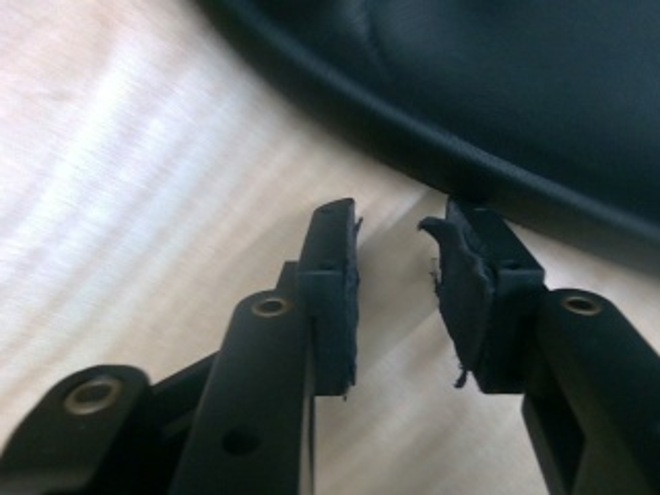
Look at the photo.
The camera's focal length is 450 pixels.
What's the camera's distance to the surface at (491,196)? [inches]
3.7 inches.
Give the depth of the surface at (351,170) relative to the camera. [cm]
11.1 centimetres.
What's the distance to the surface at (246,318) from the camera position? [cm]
7.3 centimetres.
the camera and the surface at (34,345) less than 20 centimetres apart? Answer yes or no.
Yes.
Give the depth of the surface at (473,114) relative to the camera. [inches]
4.1 inches.
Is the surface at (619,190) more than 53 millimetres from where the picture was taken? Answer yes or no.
Yes.
